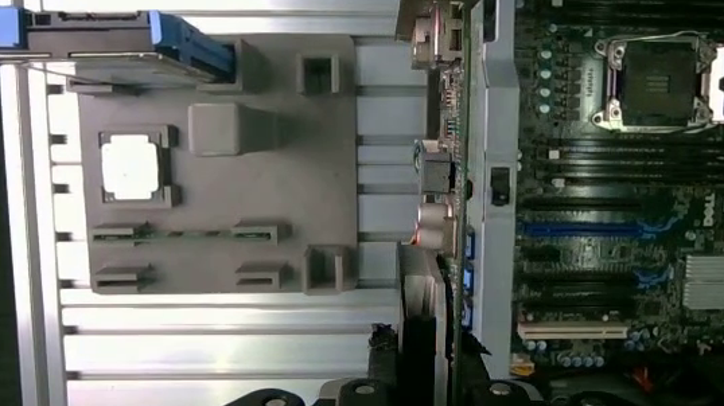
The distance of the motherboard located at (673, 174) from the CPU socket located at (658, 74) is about 8 cm.
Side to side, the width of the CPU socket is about 8 cm.
